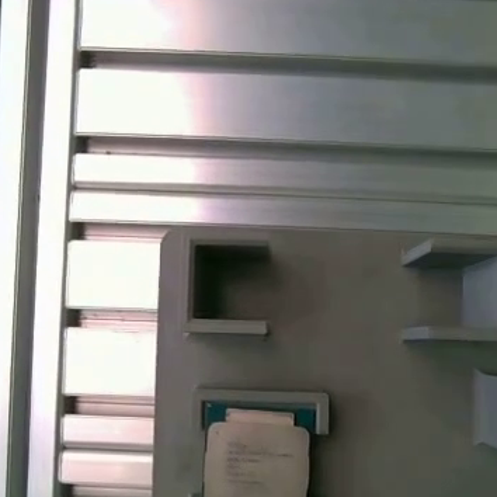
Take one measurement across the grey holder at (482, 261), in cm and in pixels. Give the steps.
True size ≈ 3.9 cm
Opposite edges: (458, 237), (458, 340)
Size in pixels = 340 − 237 = 103 px
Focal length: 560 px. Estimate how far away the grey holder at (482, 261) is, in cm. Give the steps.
Distance = focal length × true size ÷ size in pixels = 560 × 3.9 ÷ 103 = 21.2 cm
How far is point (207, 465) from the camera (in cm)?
23.0
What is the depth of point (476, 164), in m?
0.26
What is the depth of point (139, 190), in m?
0.26
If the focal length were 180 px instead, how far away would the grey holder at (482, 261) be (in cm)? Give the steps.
Distance = focal length × true size ÷ size in pixels = 180 × 3.9 ÷ 103 = 6.8 cm
